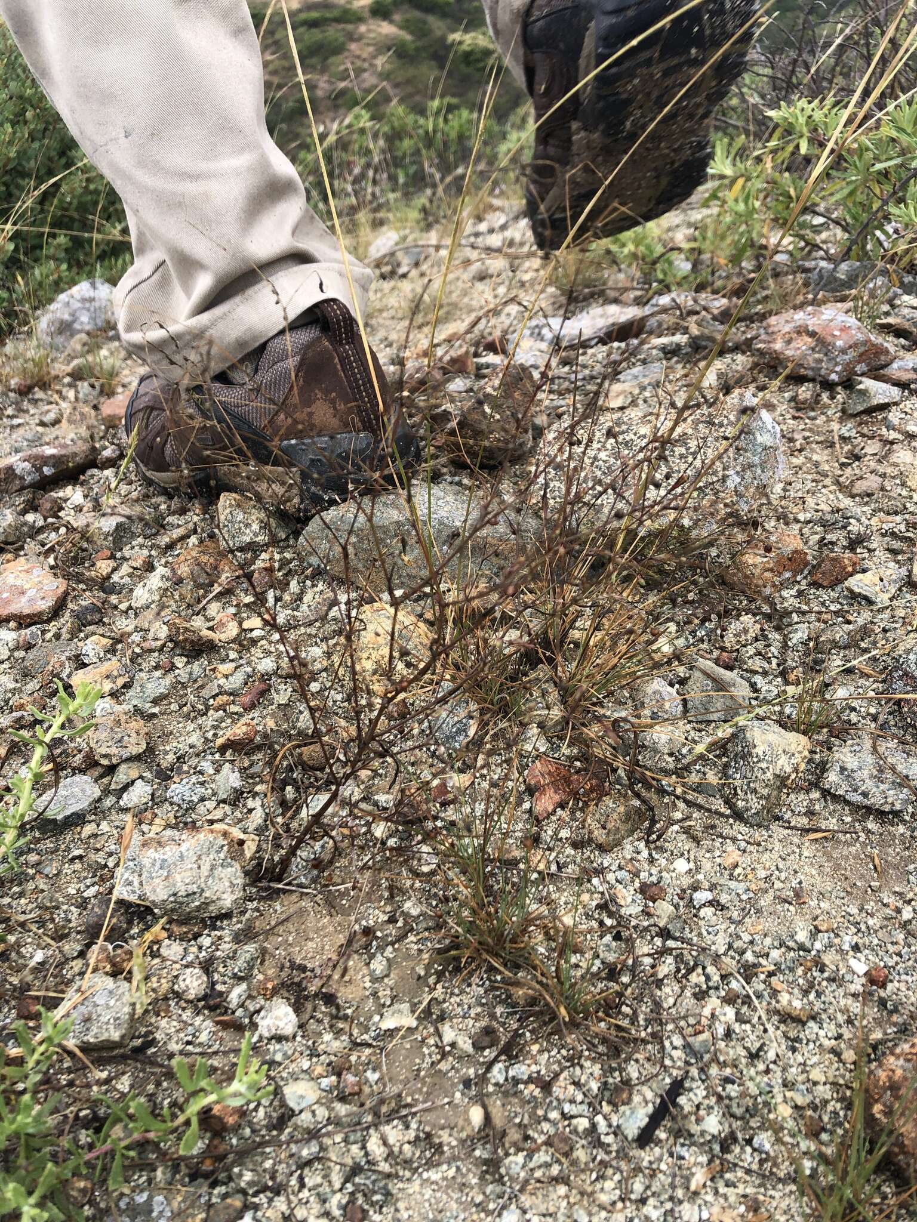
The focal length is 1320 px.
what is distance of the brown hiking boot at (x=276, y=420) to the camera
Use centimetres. Roughly 99.5cm.
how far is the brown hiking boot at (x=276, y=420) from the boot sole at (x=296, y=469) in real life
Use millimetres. Roughly 39mm.
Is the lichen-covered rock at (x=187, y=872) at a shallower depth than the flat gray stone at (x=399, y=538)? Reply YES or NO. YES.
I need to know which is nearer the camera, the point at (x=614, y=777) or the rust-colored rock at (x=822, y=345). The point at (x=614, y=777).
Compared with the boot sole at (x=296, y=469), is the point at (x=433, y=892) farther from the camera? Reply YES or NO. NO.
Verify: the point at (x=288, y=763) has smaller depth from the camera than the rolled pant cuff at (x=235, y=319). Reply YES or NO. YES.
